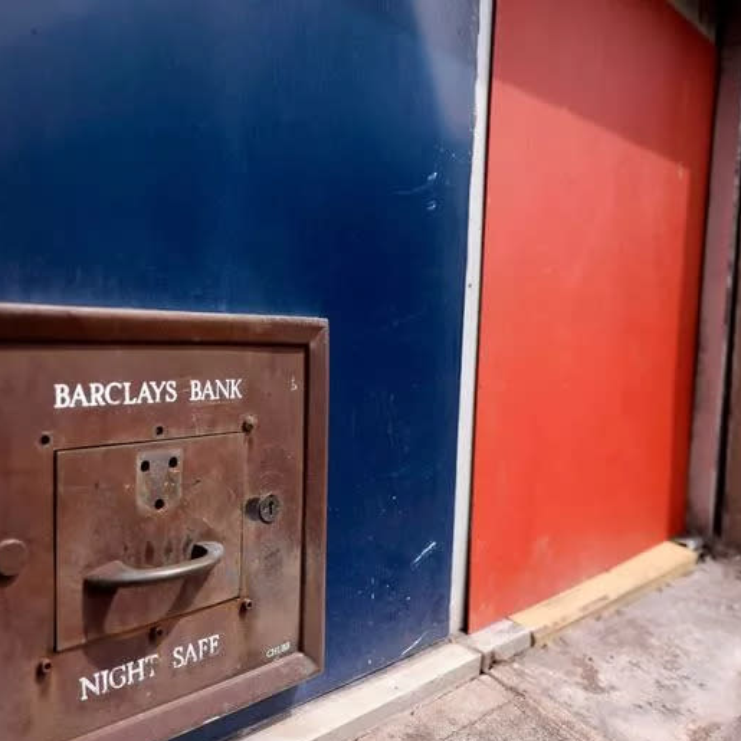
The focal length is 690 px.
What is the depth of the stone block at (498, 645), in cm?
130.1
